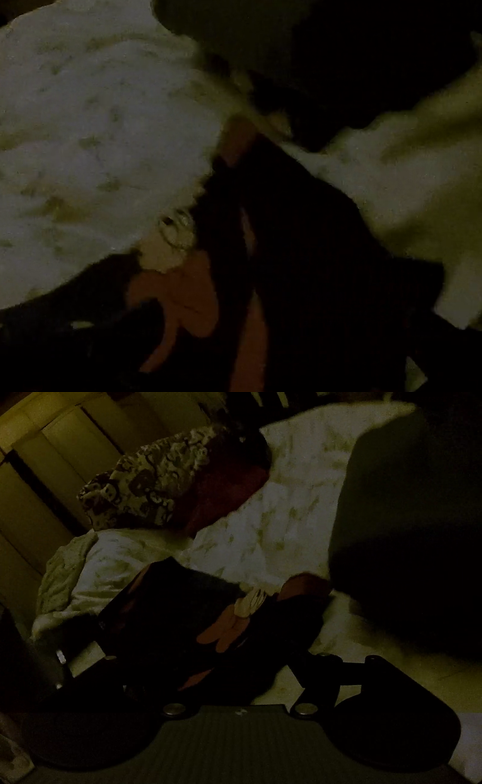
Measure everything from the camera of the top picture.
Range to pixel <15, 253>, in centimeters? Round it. It's 41 cm away.
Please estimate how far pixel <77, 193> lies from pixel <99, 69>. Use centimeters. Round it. About 26 cm, straight-line.
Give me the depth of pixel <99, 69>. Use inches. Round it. 24 in from the camera.
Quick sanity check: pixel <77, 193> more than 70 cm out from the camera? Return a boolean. false
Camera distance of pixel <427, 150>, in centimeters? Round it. I'd estimate 26 cm.
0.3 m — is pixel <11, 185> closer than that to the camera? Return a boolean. false
